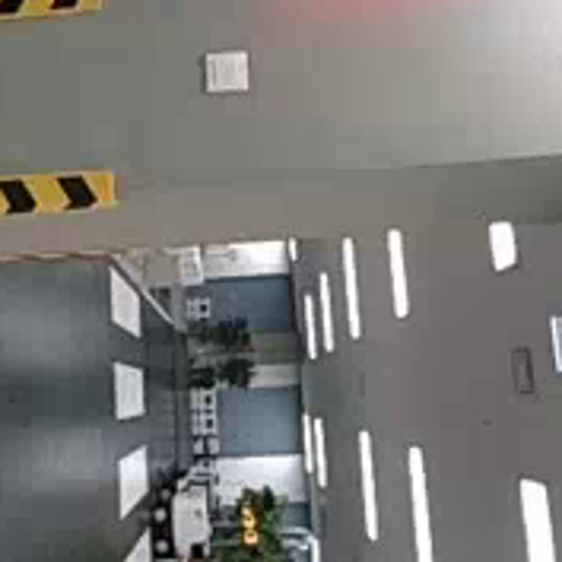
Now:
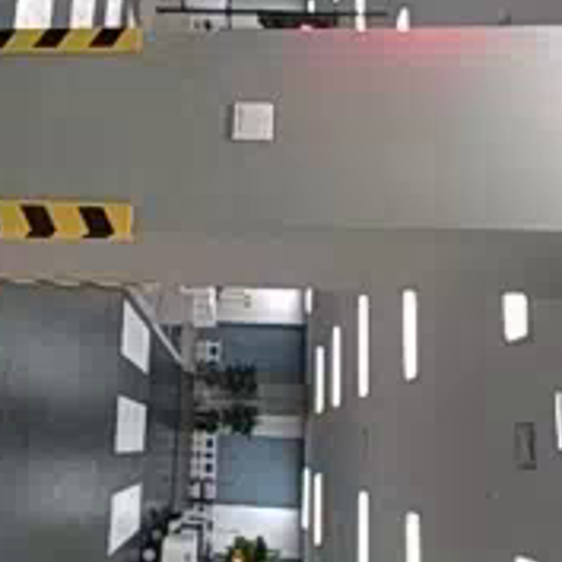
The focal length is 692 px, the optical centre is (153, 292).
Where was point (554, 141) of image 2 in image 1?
[535, 63]
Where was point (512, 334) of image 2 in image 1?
[501, 264]
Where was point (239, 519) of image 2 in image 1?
[245, 470]
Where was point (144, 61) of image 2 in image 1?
[108, 20]
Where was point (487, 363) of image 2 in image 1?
[478, 294]
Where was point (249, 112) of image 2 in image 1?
[222, 63]
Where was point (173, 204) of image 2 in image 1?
[153, 166]
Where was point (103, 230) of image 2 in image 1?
[85, 199]
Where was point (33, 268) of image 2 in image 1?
[15, 244]
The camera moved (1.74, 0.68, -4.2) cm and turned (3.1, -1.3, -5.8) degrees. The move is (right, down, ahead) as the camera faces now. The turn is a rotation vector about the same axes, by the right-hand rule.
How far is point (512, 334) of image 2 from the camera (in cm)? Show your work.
Match in image 1: (501, 264)
Lens distortion: small
With the camera's turn undone = (501, 264) rotated by (-3.1, 1.3, 5.8) degrees = (520, 338)
Shift in x = 520 - 512 = 8 px, too small to triangulate
Depth: about 396.8 cm
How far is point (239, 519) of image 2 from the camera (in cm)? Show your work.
Match in image 1: (245, 470)
Lens distortion: small
With the camera's turn undone = (245, 470) rotated by (-3.1, 1.3, 5.8) degrees = (242, 520)
Shift in x = 242 - 239 = 3 px, too small to triangulate
Depth: about 1165.9 cm
